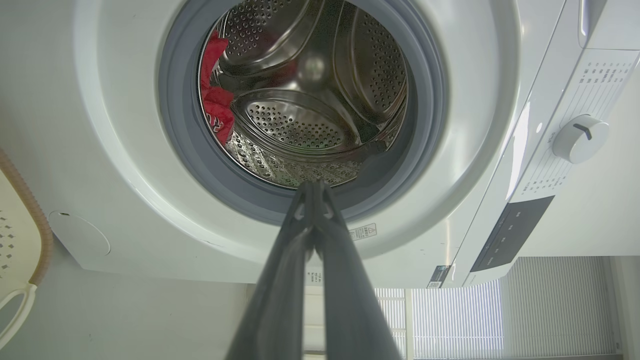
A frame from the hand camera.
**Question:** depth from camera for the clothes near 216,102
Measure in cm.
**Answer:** I'd say 47.9 cm.

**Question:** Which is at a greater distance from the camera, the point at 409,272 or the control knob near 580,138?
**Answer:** The point at 409,272 is the more distant one.

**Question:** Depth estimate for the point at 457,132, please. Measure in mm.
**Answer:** I'd estimate 300 mm.

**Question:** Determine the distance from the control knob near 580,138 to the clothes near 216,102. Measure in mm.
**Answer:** It's about 553 mm.

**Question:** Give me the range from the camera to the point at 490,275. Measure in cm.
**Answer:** The point at 490,275 sits about 43.6 cm away.

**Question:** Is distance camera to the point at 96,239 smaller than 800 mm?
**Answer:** yes

